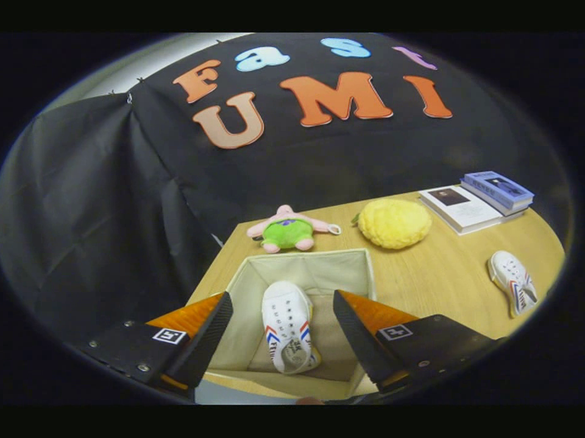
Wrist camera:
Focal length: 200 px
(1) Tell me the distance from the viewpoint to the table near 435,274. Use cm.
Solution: 31.1 centimeters from the camera.
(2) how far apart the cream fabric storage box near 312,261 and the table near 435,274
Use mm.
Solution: approx 266 millimeters
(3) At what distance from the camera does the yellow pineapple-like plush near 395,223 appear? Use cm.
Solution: 37.8 centimeters, roughly.
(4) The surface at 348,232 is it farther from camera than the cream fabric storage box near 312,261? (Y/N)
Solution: Y
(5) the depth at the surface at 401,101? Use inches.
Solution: Looks like 22.2 inches.
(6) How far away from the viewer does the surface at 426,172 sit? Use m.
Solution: 0.707 meters or so.
